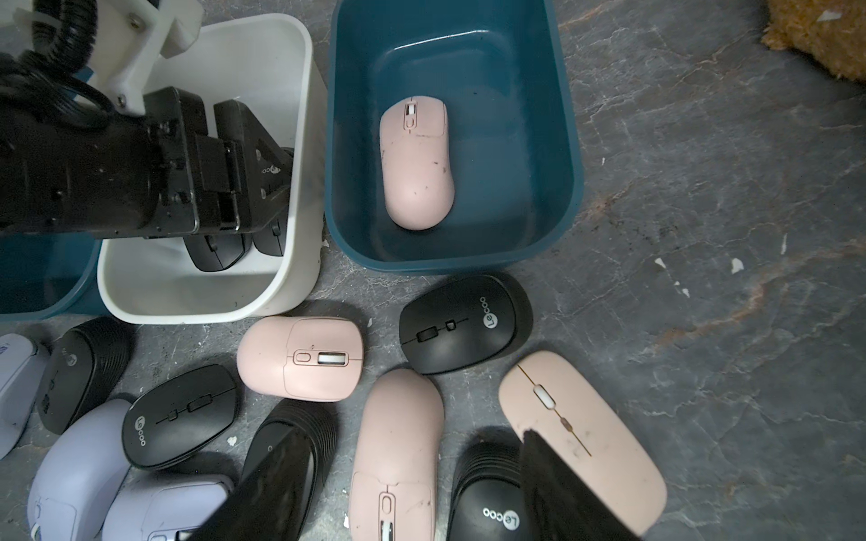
Tap the pale pink oval mouse at 299,355 on its right side, camera view. Does the pale pink oval mouse at 299,355 end up farther or closer, relative to the black mouse at 467,322? -> Farther
Between the claim that the black mouse at 467,322 is further left than the pale pink oval mouse at 299,355 and the claim that the pale pink oval mouse at 299,355 is further left than the black mouse at 467,322, which is correct, the second claim or the first claim? -> The second claim
